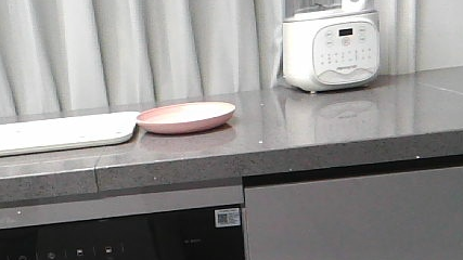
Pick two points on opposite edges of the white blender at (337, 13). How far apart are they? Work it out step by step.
Actual size ~ 23.3 cm
Edges: (284, 13), (377, 13)
Size in pixels = 377 - 284 = 93 px
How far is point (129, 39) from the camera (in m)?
1.41
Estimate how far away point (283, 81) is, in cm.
142.0
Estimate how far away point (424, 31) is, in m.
1.38
